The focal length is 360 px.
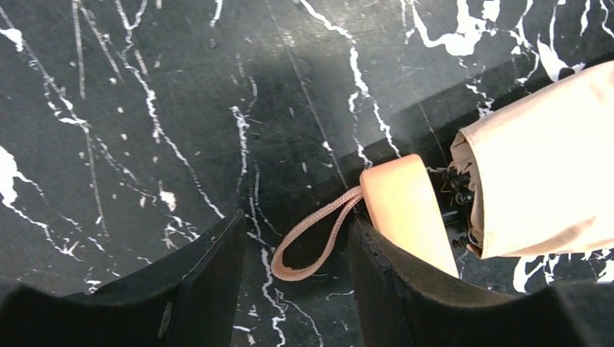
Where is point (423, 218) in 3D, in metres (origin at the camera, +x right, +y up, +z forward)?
(0.040, -0.015, 0.122)

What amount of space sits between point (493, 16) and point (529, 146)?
0.055 m

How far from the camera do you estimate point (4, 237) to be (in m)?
0.151

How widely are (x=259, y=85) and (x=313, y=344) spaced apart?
0.121 metres

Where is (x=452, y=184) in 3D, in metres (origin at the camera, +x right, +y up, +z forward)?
(0.055, -0.004, 0.137)

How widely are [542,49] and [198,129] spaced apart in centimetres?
13.7

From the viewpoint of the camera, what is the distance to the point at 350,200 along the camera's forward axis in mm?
146

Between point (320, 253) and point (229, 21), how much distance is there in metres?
0.101

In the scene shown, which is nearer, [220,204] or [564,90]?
[564,90]

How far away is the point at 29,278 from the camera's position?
15.6 centimetres

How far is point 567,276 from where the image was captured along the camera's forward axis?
16.4cm

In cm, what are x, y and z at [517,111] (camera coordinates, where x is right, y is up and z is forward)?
(6.9, 2.0, 11.8)

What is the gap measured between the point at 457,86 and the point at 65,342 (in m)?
0.143

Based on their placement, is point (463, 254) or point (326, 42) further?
point (463, 254)

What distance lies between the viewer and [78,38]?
0.132m

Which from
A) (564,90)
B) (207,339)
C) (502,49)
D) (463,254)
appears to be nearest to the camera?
(207,339)

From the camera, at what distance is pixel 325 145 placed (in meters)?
0.145

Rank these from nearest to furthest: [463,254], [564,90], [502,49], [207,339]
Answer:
[207,339] < [564,90] < [502,49] < [463,254]

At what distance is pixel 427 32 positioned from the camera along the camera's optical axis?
13.5cm

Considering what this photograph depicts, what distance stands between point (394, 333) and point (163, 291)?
0.049 metres

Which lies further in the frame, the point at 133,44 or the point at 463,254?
the point at 463,254

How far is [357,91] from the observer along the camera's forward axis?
0.140 m

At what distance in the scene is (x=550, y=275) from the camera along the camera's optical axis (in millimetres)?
163
